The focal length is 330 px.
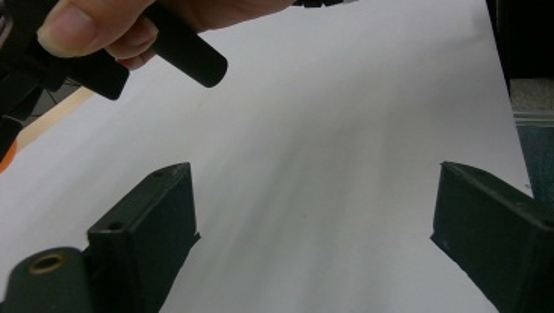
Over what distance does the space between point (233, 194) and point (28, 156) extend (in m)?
0.270

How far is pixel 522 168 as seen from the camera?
227 millimetres

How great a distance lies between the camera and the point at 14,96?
0.128 meters

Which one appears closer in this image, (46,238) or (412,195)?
(412,195)

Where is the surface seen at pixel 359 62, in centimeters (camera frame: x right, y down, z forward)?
(10.0, -11.4, 39.6)

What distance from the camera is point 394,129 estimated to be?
0.951 ft

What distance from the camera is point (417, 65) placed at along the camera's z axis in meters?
0.364

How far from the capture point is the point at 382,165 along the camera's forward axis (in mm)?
260

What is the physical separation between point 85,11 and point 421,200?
218 mm

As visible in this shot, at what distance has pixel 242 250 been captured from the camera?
22.6cm

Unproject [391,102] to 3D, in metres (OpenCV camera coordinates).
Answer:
(0.114, -0.054, 0.322)

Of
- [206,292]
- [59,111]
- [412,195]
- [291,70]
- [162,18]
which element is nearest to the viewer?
[162,18]

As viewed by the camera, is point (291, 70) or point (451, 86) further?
point (291, 70)

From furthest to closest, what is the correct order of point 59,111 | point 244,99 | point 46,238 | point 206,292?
point 59,111
point 244,99
point 46,238
point 206,292

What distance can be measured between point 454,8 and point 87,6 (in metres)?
0.499

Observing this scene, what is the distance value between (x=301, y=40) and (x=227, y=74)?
128mm

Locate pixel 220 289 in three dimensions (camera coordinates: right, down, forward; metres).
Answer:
(-0.035, 0.084, 0.207)

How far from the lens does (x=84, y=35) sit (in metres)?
0.121

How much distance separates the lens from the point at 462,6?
18.25 inches

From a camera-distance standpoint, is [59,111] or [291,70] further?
[59,111]

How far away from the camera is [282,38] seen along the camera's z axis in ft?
1.640

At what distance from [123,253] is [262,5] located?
159 mm

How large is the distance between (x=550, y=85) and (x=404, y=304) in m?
1.364
